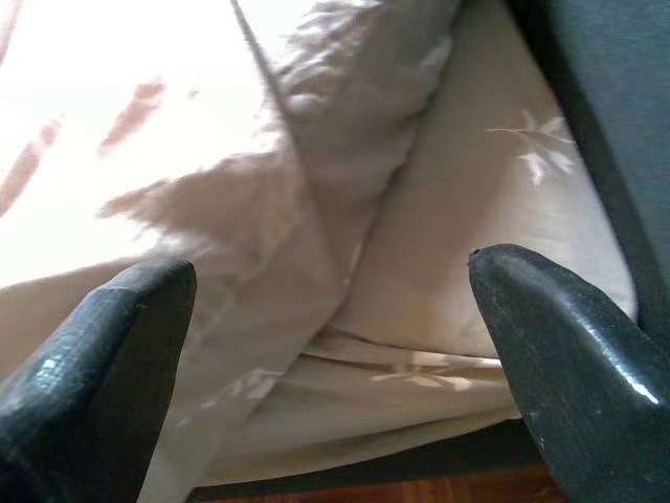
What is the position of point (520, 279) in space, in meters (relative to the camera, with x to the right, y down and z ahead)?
(0.036, 0.006, 0.081)

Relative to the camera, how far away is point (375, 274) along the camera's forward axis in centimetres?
28.5

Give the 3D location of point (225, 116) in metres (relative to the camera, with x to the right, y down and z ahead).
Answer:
(-0.047, -0.056, 0.182)

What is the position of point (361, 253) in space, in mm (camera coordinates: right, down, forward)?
(18, 4, 284)

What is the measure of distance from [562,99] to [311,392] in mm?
323

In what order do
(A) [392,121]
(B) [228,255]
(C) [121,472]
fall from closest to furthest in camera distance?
(C) [121,472], (B) [228,255], (A) [392,121]

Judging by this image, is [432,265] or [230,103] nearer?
[230,103]

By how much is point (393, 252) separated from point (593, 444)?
0.746 feet

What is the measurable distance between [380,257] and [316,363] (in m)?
0.082

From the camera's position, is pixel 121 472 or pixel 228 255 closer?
pixel 121 472

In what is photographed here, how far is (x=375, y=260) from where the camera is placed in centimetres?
28.7

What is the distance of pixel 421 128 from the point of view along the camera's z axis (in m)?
0.323

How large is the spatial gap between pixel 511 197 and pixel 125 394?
304mm

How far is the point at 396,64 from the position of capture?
10.00 inches

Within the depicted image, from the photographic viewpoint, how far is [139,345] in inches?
2.73

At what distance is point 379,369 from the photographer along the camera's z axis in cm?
27.9

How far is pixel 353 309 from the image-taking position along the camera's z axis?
27.8cm

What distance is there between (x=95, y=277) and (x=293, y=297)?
0.301 feet

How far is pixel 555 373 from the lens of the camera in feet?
0.236

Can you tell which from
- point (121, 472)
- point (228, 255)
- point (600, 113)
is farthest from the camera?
point (600, 113)

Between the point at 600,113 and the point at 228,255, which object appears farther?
the point at 600,113

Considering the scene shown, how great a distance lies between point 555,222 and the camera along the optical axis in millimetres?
306

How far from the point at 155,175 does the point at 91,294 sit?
0.355 feet
